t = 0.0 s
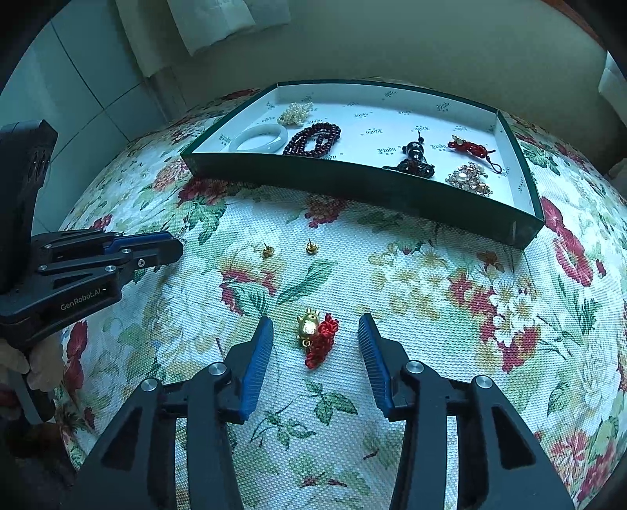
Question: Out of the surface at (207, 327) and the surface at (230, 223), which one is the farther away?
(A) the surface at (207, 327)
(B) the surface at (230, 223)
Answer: (B)

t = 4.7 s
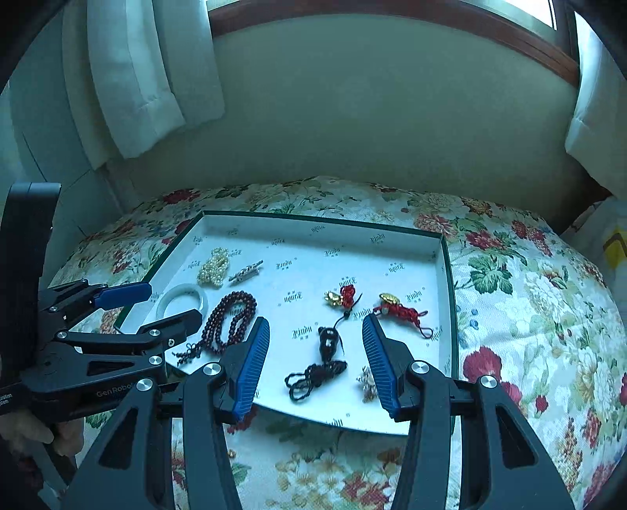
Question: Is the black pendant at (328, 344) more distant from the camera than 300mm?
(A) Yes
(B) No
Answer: (B)

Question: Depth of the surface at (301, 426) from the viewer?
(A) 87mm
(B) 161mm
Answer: (B)

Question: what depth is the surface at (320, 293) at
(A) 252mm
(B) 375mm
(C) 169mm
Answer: (A)

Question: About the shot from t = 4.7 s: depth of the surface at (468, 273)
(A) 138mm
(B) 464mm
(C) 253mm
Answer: (C)

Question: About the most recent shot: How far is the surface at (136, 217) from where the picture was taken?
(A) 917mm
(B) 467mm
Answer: (B)

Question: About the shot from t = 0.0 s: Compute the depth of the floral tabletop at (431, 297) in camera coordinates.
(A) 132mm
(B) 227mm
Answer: (A)

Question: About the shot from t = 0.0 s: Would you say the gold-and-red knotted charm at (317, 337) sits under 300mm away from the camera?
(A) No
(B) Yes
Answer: (B)

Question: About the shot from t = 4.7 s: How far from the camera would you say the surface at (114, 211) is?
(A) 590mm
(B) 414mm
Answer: (A)

